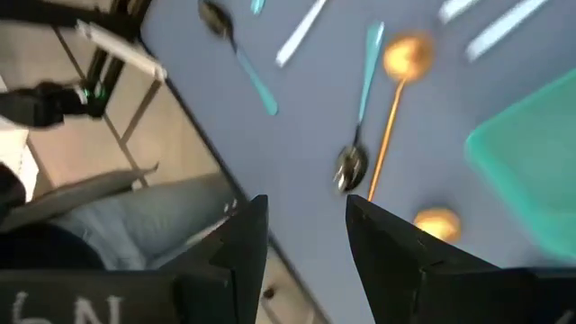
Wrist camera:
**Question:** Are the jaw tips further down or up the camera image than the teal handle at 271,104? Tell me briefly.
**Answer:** The jaw tips are further down in the camera image.

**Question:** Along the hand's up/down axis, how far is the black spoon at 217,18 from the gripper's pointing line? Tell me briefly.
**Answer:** Nudge it 99 millimeters up.

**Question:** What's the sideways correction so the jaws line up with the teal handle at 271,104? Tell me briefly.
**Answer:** 33 millimeters to the left.

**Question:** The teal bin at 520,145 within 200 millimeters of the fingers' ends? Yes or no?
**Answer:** No

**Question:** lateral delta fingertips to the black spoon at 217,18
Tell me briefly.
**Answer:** 112 millimeters to the left, approximately.

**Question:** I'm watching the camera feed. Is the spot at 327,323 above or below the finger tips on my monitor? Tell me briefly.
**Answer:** The spot at 327,323 appears below the finger tips in the image.

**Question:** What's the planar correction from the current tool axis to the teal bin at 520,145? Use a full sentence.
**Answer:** The gripper should go 218 millimeters to the right and 31 millimeters down.

